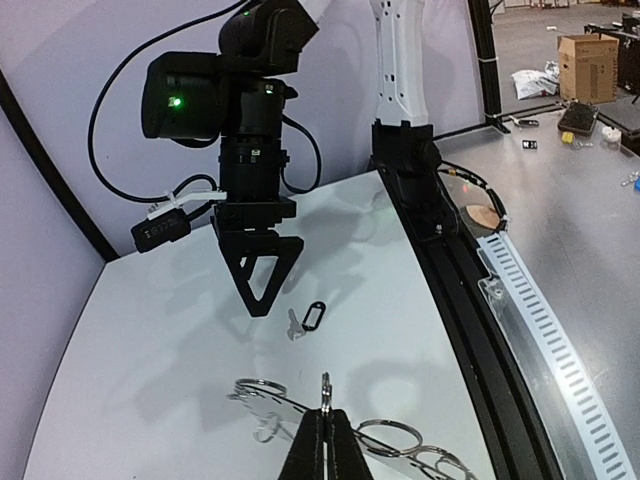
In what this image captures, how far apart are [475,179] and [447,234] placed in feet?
0.401

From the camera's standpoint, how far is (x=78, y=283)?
696 millimetres

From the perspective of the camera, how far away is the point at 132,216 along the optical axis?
77.2 centimetres

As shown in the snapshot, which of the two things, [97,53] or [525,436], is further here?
[97,53]

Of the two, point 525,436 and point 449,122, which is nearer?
point 525,436

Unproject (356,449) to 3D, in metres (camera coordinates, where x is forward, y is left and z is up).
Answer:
(0.069, -0.010, -0.048)

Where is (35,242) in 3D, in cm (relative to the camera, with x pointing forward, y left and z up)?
(58.9, 61.2, -0.2)

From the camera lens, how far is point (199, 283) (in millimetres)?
585

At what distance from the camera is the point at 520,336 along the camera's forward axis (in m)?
0.316

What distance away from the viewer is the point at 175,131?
23.8 centimetres

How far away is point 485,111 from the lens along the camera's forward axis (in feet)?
2.158

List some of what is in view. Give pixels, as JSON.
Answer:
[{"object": "keyring", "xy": [264, 382]}]

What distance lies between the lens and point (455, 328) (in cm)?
35.9

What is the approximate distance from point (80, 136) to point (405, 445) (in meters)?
0.824

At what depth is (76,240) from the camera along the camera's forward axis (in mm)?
722

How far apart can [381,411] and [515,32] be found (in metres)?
4.877

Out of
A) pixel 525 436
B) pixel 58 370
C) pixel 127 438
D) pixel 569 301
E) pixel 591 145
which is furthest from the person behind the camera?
pixel 58 370

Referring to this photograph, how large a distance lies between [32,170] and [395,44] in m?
0.801
